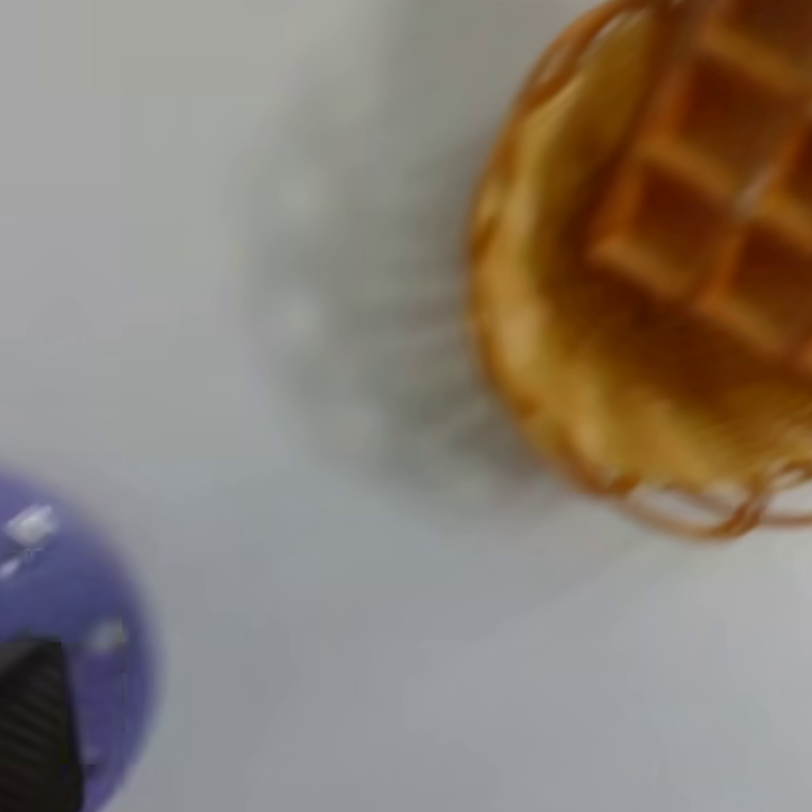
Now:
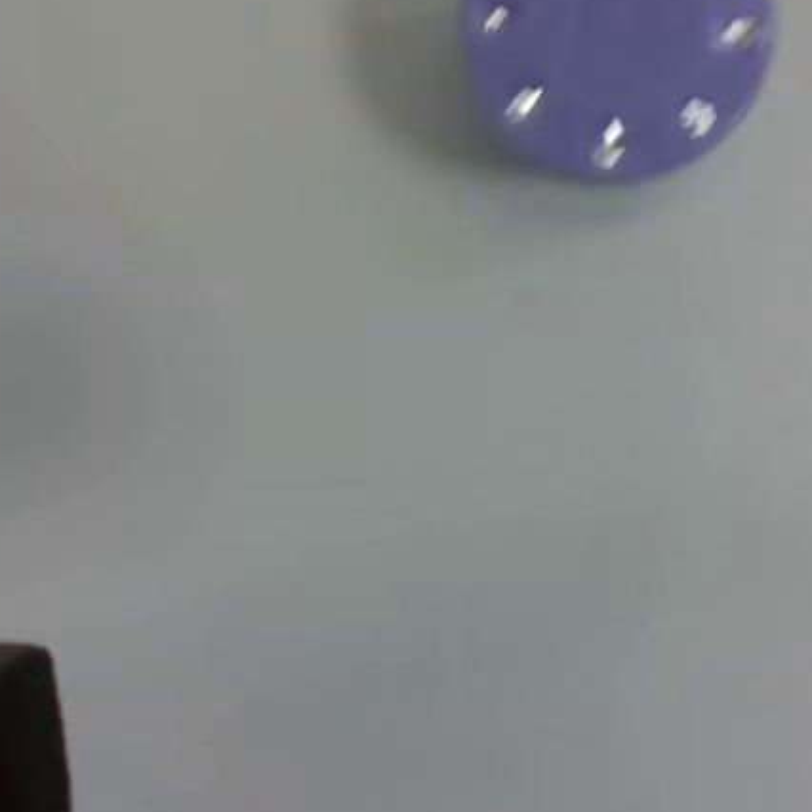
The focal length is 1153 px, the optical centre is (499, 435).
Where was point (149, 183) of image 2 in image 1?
out of view
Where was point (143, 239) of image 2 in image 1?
out of view
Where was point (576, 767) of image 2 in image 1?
out of view
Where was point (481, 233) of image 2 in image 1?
out of view
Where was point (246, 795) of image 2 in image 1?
out of view
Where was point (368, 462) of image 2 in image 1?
out of view
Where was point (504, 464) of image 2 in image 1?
out of view
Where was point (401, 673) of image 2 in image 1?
out of view
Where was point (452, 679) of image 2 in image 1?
out of view
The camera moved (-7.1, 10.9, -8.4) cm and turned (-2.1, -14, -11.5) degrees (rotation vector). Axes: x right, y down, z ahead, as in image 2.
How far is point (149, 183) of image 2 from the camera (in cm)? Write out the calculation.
Match in image 1: out of view, so can't triangulate
Depth ≈ 32.8 cm
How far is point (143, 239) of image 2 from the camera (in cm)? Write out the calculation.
Match in image 1: out of view, so can't triangulate
Depth ≈ 32.9 cm
